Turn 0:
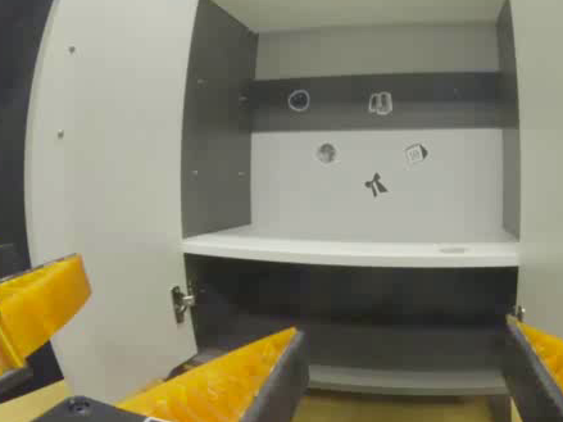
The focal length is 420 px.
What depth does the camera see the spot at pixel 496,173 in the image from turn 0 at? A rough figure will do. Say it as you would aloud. six hundred sixty-five millimetres
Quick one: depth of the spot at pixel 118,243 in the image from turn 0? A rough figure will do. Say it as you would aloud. four hundred sixty-one millimetres
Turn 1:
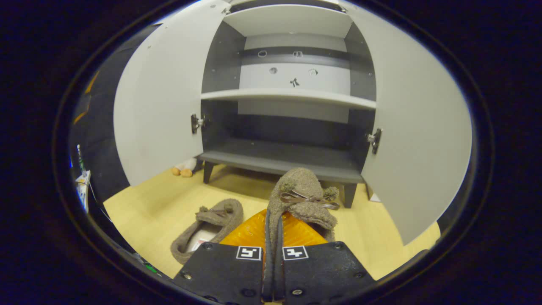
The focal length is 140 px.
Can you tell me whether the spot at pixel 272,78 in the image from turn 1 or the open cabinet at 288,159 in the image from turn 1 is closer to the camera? the open cabinet at 288,159 in the image from turn 1
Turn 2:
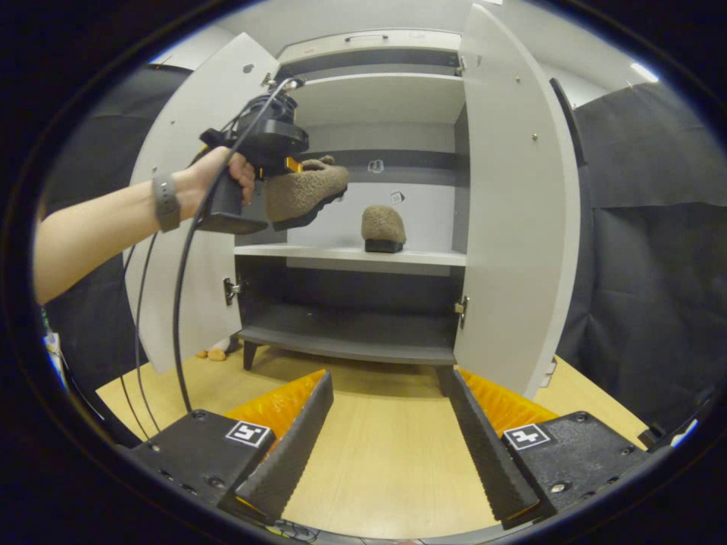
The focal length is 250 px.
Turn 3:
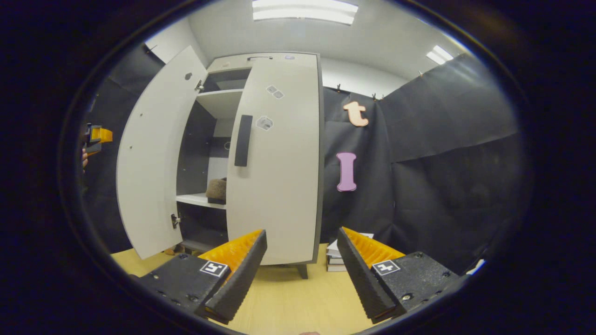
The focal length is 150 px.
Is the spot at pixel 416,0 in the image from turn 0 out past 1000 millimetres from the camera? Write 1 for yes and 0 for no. 0
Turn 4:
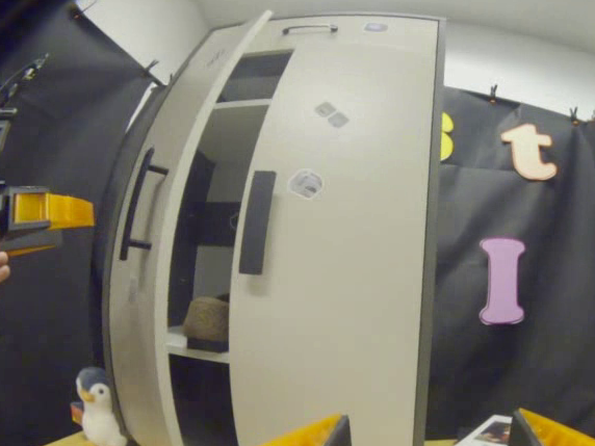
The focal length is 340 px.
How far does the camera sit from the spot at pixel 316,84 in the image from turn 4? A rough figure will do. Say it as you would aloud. five hundred thirty-four millimetres
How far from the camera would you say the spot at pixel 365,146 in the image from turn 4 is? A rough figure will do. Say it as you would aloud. four hundred eighty-three millimetres
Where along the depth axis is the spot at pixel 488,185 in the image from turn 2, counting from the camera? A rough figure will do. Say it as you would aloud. two hundred sixty-four millimetres
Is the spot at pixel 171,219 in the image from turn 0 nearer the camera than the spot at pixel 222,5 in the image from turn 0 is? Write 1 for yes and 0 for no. 1
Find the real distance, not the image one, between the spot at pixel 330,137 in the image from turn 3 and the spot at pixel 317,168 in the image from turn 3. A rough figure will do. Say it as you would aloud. six hundred seventy-seven millimetres
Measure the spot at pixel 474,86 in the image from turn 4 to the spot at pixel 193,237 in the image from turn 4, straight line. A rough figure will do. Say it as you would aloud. one thousand two hundred twenty-eight millimetres
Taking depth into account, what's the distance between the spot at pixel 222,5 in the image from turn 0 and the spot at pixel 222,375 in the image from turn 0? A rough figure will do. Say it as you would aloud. seven hundred twenty-four millimetres
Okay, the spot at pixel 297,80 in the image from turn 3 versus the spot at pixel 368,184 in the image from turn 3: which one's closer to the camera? the spot at pixel 297,80 in the image from turn 3
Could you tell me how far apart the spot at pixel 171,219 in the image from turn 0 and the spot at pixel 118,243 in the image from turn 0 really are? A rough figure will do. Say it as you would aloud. one hundred fifteen millimetres
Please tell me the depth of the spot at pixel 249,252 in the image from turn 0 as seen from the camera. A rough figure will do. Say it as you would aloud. five hundred thirty-five millimetres
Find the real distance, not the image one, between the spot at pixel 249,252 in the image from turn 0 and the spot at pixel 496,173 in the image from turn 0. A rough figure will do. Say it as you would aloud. four hundred sixty-eight millimetres
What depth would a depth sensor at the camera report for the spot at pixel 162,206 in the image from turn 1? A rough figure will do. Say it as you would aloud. two hundred seventy-five millimetres
